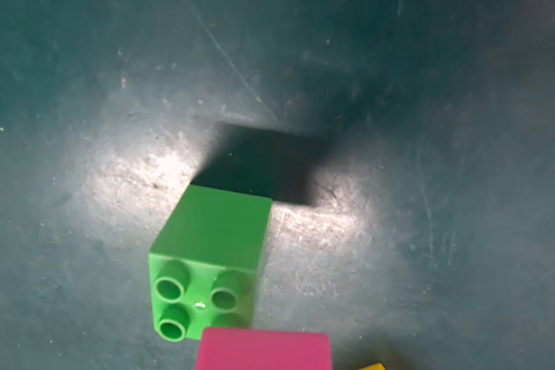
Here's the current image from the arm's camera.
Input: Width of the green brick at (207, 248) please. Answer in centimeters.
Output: 3.2
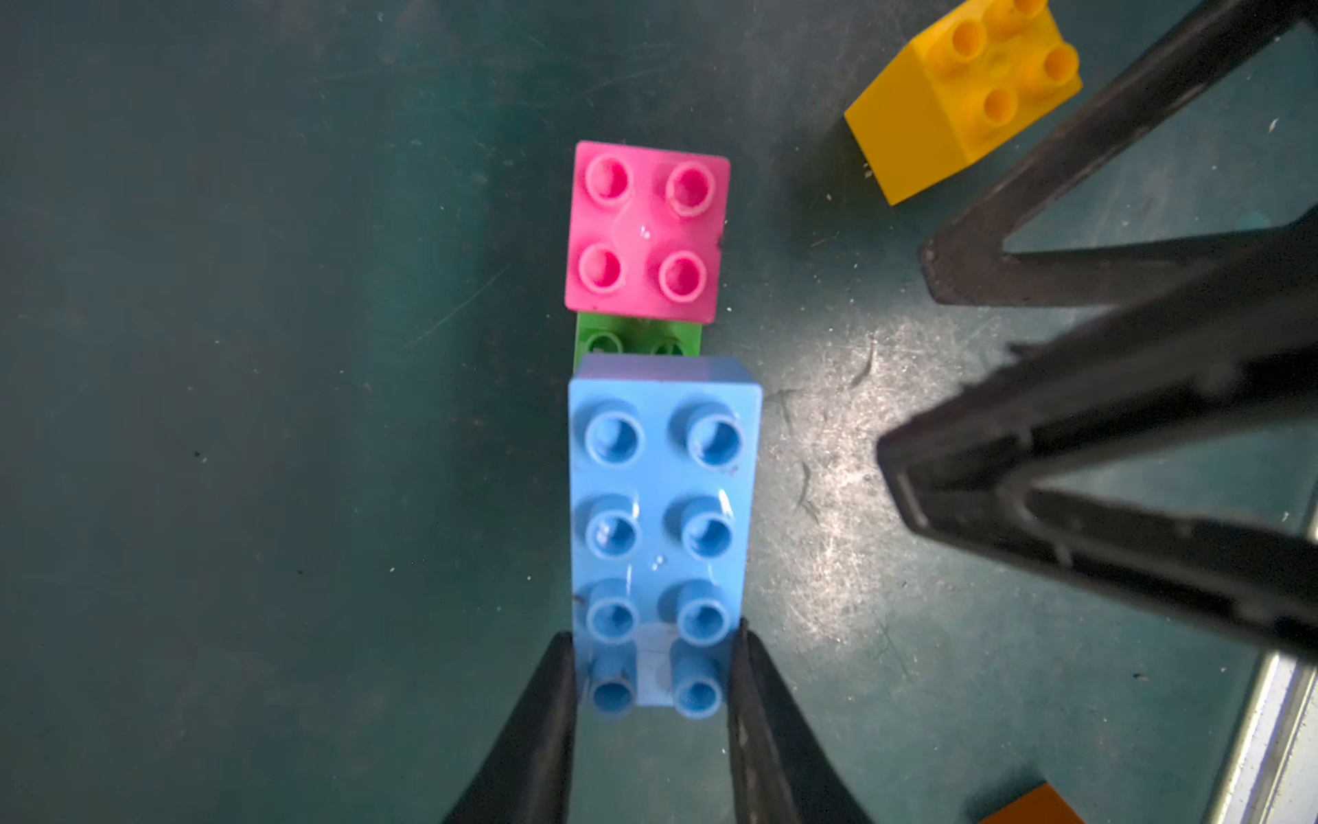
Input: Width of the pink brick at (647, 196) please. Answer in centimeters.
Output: 3.0
